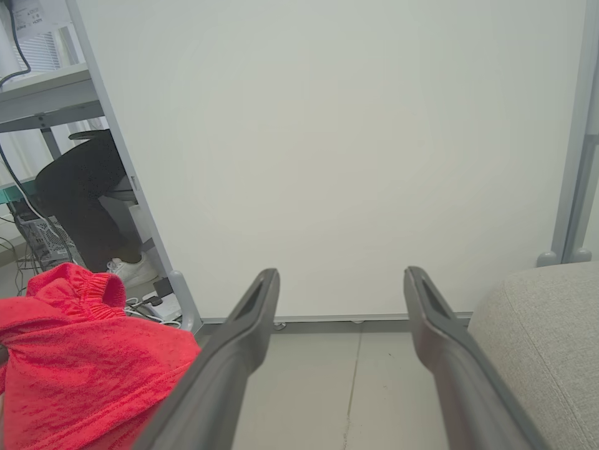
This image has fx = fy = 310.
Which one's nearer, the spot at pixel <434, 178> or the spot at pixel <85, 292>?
The spot at pixel <85, 292>.
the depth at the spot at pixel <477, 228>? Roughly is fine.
616 millimetres.
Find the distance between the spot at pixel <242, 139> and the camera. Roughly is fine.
662 millimetres.
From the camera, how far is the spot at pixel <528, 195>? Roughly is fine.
565 millimetres.
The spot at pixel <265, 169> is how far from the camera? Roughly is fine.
678 millimetres.
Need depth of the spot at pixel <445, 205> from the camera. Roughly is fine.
614 millimetres.
